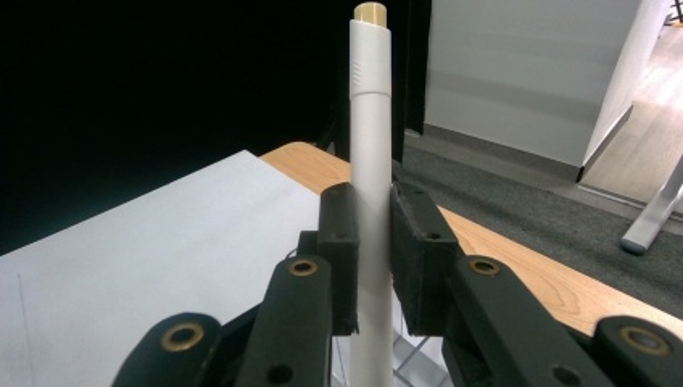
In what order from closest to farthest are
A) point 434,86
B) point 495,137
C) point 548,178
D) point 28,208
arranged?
point 28,208
point 548,178
point 495,137
point 434,86

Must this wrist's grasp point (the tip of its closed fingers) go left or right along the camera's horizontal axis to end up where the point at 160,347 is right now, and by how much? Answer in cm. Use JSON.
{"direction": "left", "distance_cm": 3.7}

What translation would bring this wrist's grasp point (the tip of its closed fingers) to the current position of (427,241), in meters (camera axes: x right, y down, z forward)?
(0.010, 0.004, -0.038)

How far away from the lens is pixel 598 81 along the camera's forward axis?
1214 mm

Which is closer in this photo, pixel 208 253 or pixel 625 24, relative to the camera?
pixel 208 253

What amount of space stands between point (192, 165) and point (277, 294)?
900 mm

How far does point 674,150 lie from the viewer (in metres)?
1.54

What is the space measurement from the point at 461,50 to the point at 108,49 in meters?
1.34

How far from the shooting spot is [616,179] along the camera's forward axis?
4.607 feet

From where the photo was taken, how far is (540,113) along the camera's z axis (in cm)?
140.1

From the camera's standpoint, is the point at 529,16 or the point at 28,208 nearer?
the point at 28,208

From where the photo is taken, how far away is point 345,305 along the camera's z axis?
0.08m

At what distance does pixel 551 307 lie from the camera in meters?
0.30

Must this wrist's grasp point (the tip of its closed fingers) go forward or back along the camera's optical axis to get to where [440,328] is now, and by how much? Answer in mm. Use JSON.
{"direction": "back", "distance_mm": 34}

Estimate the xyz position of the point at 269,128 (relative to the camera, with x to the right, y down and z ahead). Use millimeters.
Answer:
(-215, -195, 1061)

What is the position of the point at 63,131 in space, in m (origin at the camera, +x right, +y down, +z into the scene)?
(-0.517, -0.114, 0.647)

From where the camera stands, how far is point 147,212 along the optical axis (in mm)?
432

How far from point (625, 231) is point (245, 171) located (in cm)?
131.6

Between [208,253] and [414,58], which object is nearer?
[208,253]

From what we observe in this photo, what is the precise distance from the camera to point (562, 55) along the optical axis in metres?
1.25

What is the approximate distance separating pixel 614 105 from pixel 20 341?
1850 mm

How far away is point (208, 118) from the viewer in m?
0.88

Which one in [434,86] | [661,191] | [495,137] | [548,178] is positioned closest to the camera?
[661,191]

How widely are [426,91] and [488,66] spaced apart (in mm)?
349

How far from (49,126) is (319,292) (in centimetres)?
78.4

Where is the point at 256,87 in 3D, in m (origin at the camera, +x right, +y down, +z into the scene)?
(-0.232, -0.290, 0.968)

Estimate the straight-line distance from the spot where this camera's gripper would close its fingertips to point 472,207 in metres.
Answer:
1.36
